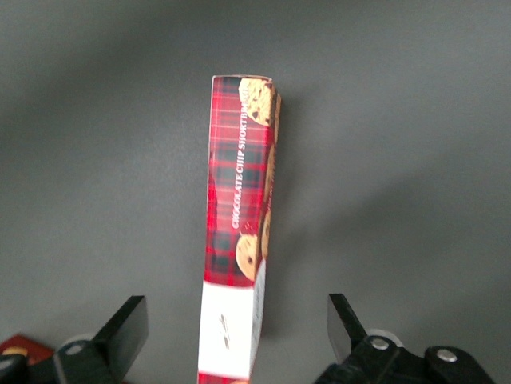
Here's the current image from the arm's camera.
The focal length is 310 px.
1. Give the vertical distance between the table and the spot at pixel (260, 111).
~8.4 centimetres
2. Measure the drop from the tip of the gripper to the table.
~14.2 centimetres
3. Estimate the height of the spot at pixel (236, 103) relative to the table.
~8.5 centimetres
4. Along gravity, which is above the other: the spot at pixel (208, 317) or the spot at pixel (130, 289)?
the spot at pixel (208, 317)
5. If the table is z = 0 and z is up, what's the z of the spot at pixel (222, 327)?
~8.7 centimetres
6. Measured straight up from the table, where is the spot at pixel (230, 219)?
~8.7 centimetres
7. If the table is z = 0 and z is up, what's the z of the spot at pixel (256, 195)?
~8.5 centimetres
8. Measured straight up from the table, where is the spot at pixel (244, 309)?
~8.7 centimetres
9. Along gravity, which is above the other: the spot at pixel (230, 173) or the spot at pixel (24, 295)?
the spot at pixel (230, 173)
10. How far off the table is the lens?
~29.5 centimetres
